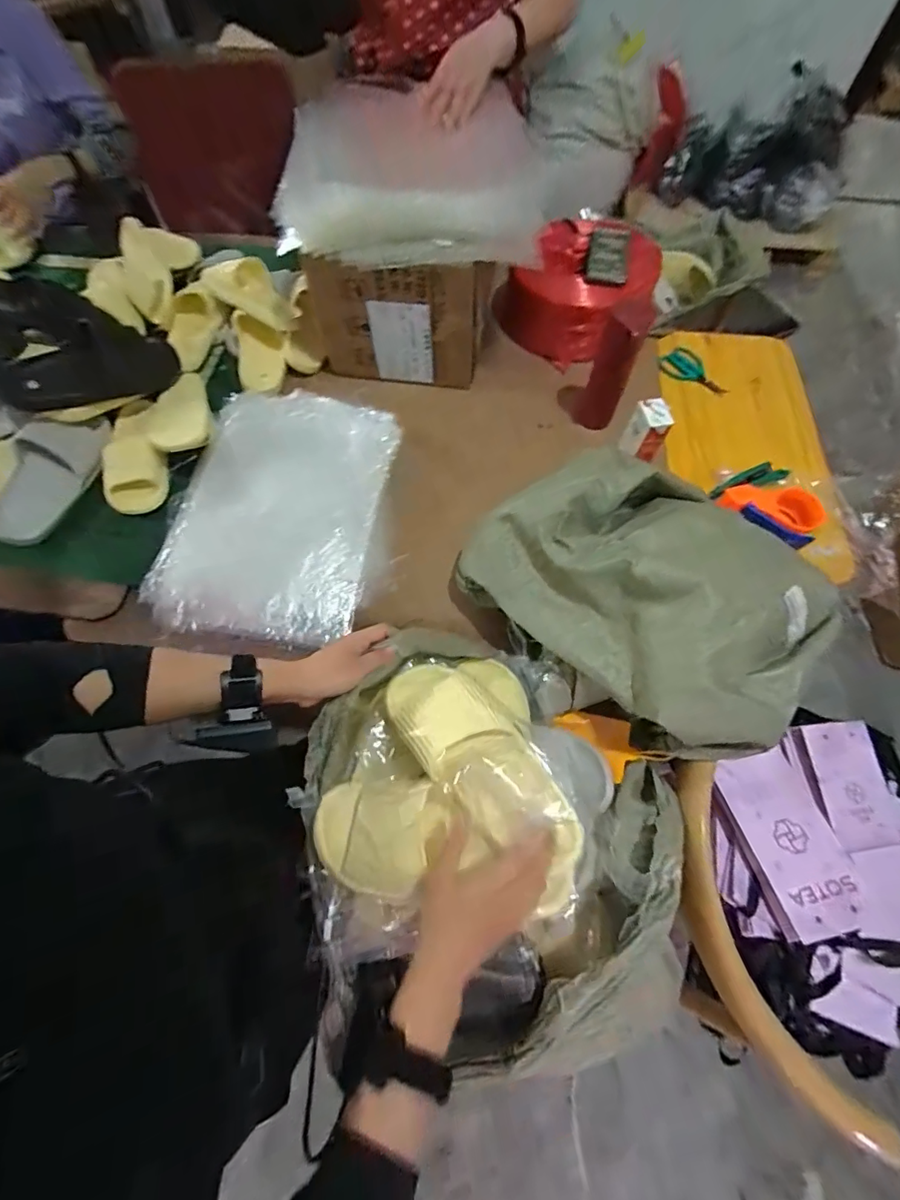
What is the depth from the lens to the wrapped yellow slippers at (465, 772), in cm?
50.0
